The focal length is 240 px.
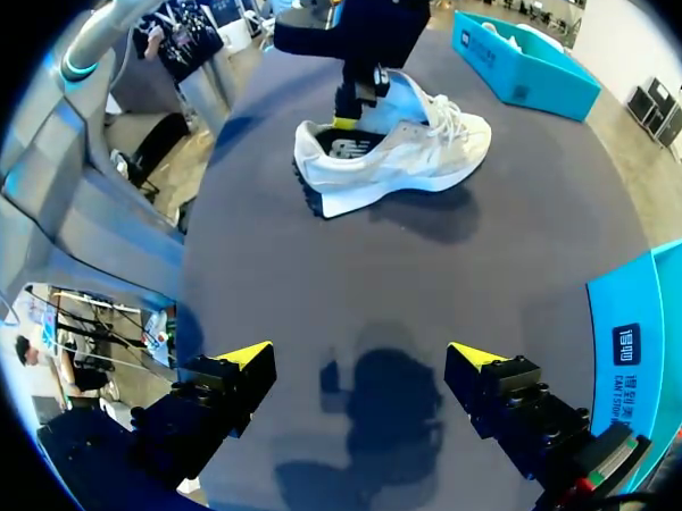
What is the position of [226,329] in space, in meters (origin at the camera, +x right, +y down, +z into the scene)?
(-0.160, 0.101, 0.294)

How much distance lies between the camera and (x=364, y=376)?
0.805 feet

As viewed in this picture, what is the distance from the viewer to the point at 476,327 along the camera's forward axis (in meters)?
0.238

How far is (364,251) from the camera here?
29.6cm

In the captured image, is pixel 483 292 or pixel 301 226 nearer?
pixel 483 292

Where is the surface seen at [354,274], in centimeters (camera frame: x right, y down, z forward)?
(1.6, 2.3, 28.9)

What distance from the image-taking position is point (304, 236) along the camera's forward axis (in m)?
0.319

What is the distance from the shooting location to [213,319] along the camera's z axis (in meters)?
0.303

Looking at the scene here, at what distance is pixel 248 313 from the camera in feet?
0.971

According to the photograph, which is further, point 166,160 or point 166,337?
point 166,160

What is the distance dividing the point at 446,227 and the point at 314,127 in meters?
0.207

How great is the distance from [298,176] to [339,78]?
0.314 m

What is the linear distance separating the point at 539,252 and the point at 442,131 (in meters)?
0.212

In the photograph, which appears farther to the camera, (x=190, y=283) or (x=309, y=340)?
(x=190, y=283)

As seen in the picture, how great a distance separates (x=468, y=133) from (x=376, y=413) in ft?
1.214

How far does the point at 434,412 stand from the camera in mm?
214

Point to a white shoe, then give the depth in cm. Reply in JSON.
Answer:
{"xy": [404, 151], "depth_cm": 24.3}

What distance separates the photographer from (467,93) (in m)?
0.377
